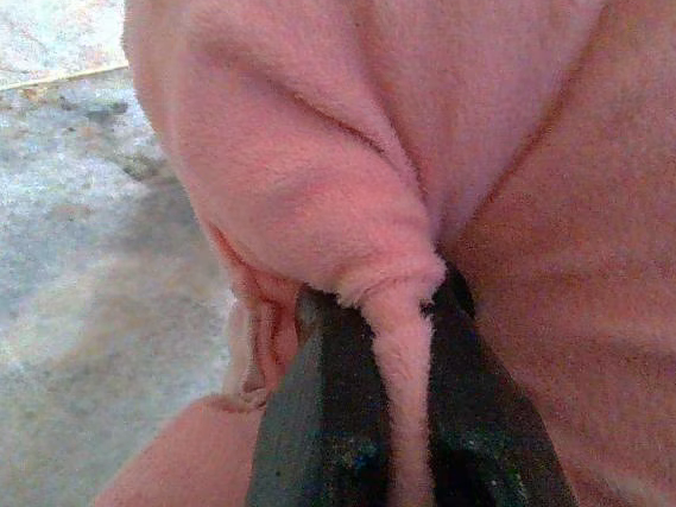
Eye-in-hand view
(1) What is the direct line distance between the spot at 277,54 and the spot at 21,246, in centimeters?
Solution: 29.6 centimeters
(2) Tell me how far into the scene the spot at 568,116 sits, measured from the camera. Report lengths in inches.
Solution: 2.8 inches
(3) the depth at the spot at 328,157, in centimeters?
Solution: 7.0 centimeters
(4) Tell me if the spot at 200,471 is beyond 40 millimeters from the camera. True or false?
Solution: true
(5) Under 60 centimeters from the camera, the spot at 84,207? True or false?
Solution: true
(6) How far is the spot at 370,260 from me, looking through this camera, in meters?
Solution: 0.067 meters
